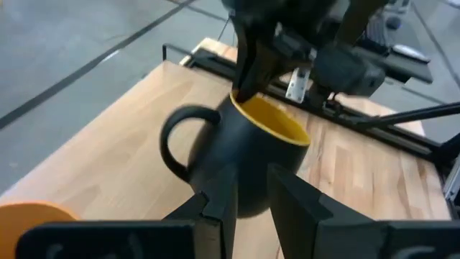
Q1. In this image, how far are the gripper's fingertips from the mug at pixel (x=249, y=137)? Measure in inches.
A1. Looks like 3.0 in.

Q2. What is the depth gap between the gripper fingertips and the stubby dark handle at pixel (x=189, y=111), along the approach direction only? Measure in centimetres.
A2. Estimated 9.1 cm.

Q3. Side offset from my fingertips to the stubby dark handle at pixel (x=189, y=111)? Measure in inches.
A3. It's 1.8 in to the left.

